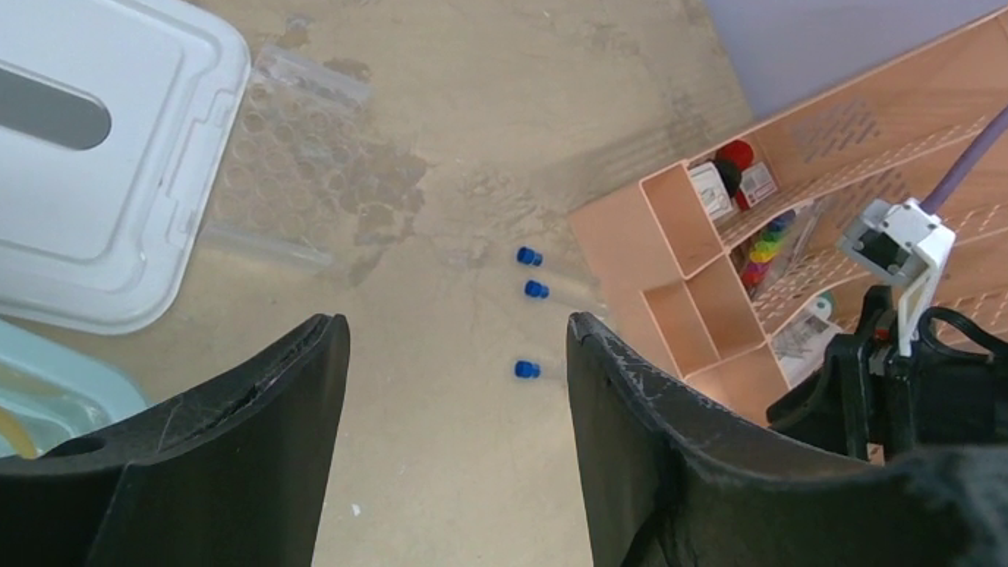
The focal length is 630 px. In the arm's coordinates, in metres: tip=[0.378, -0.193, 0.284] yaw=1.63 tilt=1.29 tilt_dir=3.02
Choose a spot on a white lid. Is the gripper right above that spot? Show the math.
White lid: pixel (32, 211)
Spot straight below the gripper: (223, 422)
Gap right in the picture: about -0.114 m
Gap up in the picture: about 0.096 m
Picture right, in the arm's axes = (cos(yaw), sin(yaw)) = (cos(1.63), sin(1.63)) = (-0.059, 0.998)
Picture up, in the arm's axes = (-sin(yaw), cos(yaw)) = (-0.998, -0.059)
Move = gap right * picture right + gap up * picture up = -0.114 * (-0.059, 0.998) + 0.096 * (-0.998, -0.059) = (-0.089, -0.119) m
Target = tip + move = (0.378, -0.193) + (-0.089, -0.119) = (0.289, -0.312) m
Distance to move = sqrt((-0.089)^2 + (-0.119)^2) = 0.149 m
Lined up (within 0.02 m)? 0.149 >= 0.02, so no
